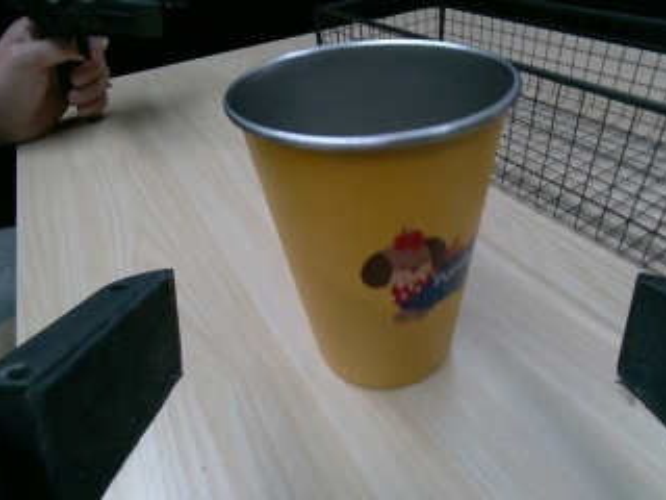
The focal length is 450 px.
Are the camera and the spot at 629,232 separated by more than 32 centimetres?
no

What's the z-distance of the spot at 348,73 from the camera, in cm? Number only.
17.1

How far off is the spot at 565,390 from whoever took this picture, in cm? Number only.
17.0

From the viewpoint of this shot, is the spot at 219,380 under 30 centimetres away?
yes

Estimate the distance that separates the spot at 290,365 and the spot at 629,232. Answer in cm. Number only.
19.4

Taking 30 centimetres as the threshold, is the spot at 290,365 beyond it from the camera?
no

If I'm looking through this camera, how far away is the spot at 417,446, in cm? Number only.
16.0

